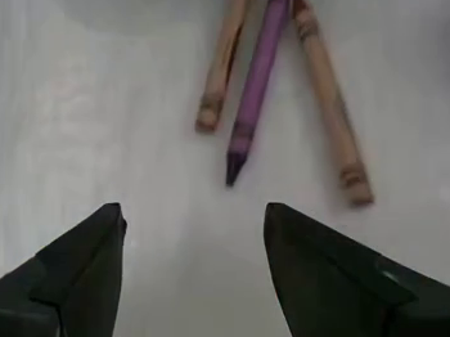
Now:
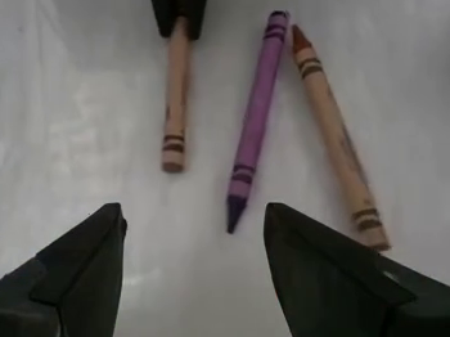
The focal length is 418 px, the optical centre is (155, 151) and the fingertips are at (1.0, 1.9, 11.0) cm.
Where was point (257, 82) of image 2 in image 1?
[260, 45]
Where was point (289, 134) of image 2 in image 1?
[286, 94]
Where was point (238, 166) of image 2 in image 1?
[239, 123]
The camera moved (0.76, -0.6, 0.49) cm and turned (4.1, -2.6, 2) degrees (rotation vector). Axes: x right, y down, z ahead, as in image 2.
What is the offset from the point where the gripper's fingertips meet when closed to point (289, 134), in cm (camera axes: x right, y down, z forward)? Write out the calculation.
Same point in image 1: (286, 94)
Lens distortion: small
Corrected for the turn = (286, 94) rotated by (-4.1, 2.6, -2) degrees = (304, 119)
Disparity in x = 304 - 289 = 15 px
Pixels from centre = 304 - 155 = 149 px
Depth = (focal length * move right - pixels from centre * move ahead) / disparity = (418 * 0.76 - 149 * 0.49) / 15 = (317.68 - 73.01) / 15 = 244.67 / 15 = 16.3 cm
Right of the camera = (x - centre x) * depth / focal length = (289 - 155) * 16.3 / 418 = 5.2 cm
Down from the camera = (y - centre y) * depth / focal length = (134 - 151) * 16.3 / 418 = -0.7 cm
From the fingertips = (right, down, depth) - fingertips = (5.2, -0.7, 16.3) - (1.0, 1.9, 11.0) = (4.2, -2.6, 5.3) cm
Between the fingers? no
